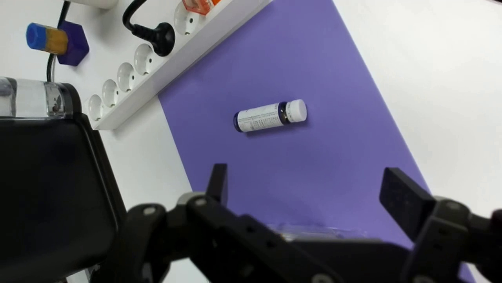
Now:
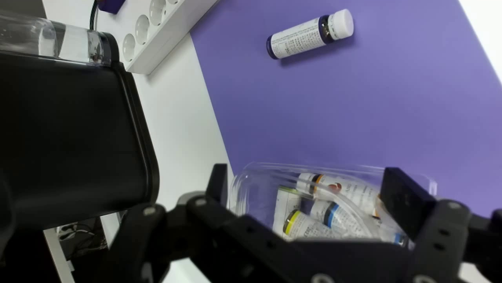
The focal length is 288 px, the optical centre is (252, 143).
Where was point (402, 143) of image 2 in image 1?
[349, 209]
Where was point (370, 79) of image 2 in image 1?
[322, 156]
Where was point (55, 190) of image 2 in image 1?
[22, 259]
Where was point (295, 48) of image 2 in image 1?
[259, 127]
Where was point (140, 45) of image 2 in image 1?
[108, 107]
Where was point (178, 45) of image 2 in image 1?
[146, 106]
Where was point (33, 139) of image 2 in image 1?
out of view
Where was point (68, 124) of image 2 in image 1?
[32, 186]
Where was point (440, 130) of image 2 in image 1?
[377, 201]
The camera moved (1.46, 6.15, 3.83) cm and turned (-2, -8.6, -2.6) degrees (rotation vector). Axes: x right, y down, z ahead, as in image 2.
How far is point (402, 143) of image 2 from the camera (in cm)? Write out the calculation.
In image 1: (349, 209)
Lens distortion: small
Corrected for the turn = (349, 209) rotated by (2, 8.6, 2.6) degrees = (396, 208)
Parallax in y = 208 - 143 = 65 px
Pixels from centre = 208 - 143 = 65 px
Depth = (focal length * move down - pixels from centre * move ahead) / parallax = (288 * 6.15 - 65 * 3.83) / 65 = (1771.2 - 248.95) / 65 = 1522.25 / 65 = 23.4 cm
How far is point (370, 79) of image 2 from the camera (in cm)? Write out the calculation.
In image 1: (322, 156)
Lens distortion: small
Corrected for the turn = (322, 156) rotated by (2, 8.6, 2.6) degrees = (369, 151)
Parallax in y = 151 - 79 = 72 px
Pixels from centre = 151 - 143 = 8 px
Depth = (focal length * move down - pixels from centre * move ahead) / parallax = (288 * 6.15 - 8 * 3.83) / 72 = (1771.2 - 30.64) / 72 = 1740.56 / 72 = 24.2 cm
